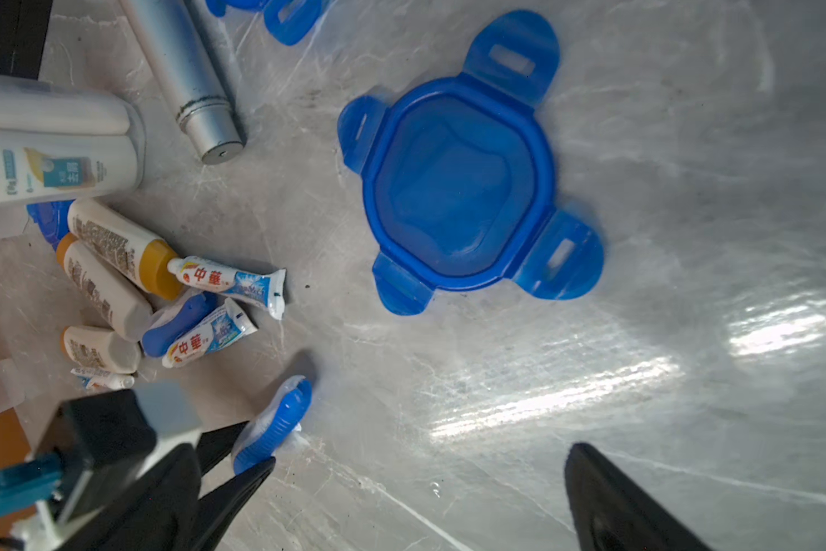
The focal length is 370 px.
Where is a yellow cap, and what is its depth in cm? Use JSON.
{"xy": [161, 282], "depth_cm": 27.3}
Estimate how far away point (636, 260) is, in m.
0.14
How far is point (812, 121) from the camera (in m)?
0.11
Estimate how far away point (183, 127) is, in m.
0.21
